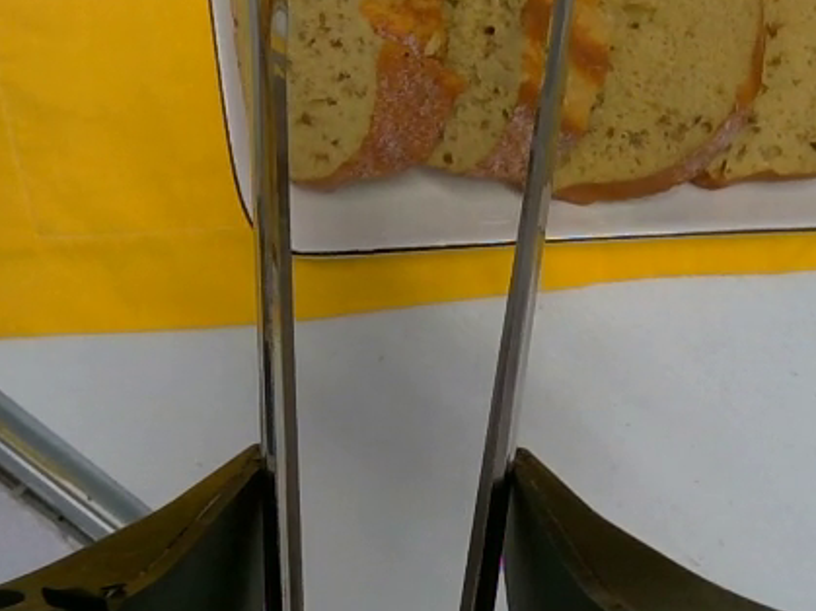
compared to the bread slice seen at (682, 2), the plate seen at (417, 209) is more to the left in this shot.
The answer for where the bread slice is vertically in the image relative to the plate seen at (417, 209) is up.
